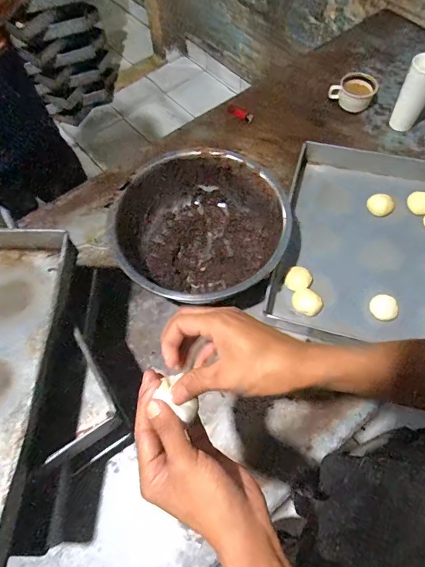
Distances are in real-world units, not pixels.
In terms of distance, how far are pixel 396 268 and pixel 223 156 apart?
442 mm

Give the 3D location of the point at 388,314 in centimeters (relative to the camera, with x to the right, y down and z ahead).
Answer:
(34.4, 6.1, 73.2)

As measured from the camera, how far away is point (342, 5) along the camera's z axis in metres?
1.40

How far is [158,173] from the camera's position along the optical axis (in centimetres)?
85.9

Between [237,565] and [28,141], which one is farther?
[28,141]

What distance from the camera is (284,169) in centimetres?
93.6

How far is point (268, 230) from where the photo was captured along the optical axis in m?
0.81

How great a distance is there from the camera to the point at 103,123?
210.0cm

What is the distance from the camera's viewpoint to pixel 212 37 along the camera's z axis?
2048 mm

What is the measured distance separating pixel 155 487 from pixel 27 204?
38.81 inches

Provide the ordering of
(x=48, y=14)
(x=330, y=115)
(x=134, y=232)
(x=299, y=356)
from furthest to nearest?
(x=48, y=14) > (x=330, y=115) > (x=134, y=232) > (x=299, y=356)

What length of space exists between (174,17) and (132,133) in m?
0.69

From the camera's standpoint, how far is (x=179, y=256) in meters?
0.83

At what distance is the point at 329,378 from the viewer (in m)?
0.33

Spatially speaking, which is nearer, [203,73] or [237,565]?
[237,565]

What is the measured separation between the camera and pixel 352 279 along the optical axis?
80.5 cm

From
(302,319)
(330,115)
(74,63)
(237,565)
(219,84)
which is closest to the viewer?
(237,565)

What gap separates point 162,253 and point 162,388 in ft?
1.67

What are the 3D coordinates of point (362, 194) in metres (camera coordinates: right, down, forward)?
(0.356, -0.211, 0.889)

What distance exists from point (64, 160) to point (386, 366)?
3.763 feet

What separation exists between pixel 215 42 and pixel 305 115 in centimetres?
139.6

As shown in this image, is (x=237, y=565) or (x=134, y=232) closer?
(x=237, y=565)

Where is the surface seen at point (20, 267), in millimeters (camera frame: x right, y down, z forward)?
(-319, -27, 622)
